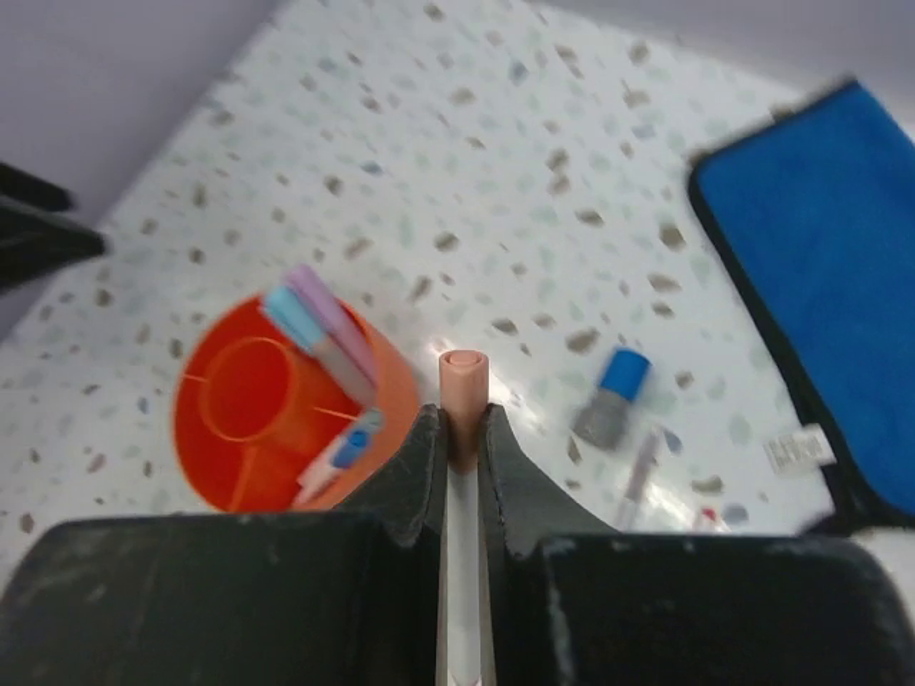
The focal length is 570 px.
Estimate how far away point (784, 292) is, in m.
0.370
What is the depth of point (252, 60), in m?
0.590
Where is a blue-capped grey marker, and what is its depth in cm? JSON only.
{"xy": [598, 425], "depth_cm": 35.6}
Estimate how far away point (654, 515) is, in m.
0.357
